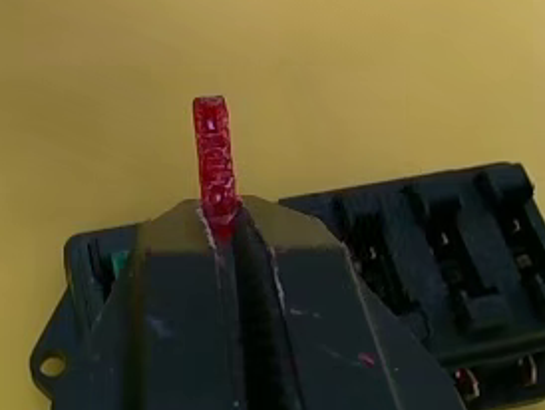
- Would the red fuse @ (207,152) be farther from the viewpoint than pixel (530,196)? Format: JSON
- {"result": false}
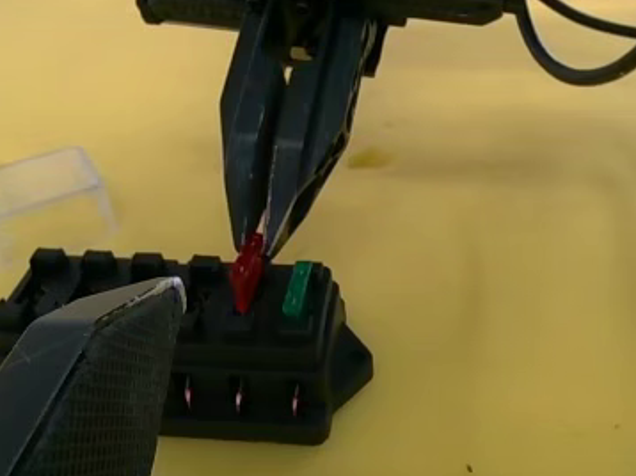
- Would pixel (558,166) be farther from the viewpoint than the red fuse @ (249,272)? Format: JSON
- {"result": true}
